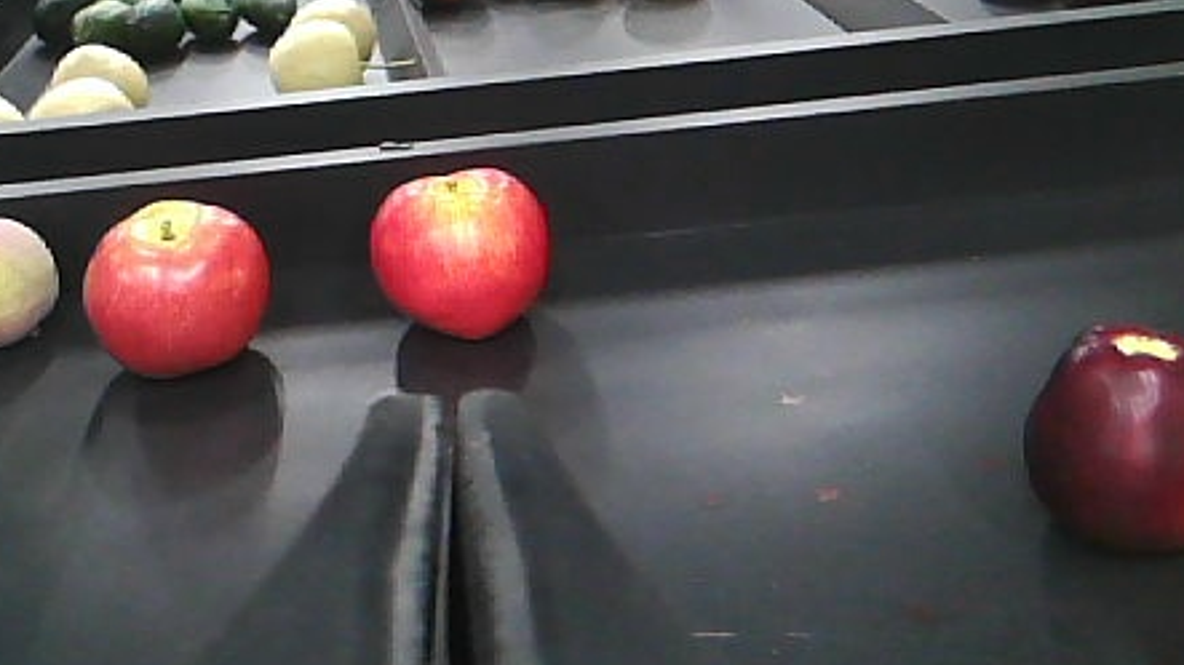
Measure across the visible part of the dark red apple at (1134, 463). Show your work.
Physical size ≈ 8.4 cm
Edge pixels: (1134, 327), (1134, 551)
Size in the image = 551 − 327 = 224 px
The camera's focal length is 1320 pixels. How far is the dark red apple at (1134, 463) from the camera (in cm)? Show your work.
Depth = focal length × physical size / size in the image = 1320 × 8.4 / 224 = 49.5 cm
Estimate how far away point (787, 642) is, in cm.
49.1
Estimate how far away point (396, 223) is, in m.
0.720
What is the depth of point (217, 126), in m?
0.918
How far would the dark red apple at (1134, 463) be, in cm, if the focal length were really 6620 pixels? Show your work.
Depth = focal length × physical size / size in the image = 6620 × 8.4 / 224 = 248.2 cm
